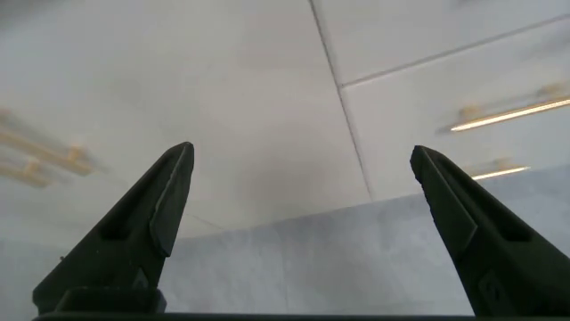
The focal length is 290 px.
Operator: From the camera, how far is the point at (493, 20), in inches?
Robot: About 11.8 inches from the camera.
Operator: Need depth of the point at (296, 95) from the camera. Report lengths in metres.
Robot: Somewhere near 0.354 metres.
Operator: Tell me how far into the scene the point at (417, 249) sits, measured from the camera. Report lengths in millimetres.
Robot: Somewhere near 739 millimetres.
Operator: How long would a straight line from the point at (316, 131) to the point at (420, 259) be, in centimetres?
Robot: That's roughly 51.5 centimetres.
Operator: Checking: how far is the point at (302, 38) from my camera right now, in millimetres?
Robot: Close to 286 millimetres.
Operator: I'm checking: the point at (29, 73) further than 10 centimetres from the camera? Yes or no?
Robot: Yes
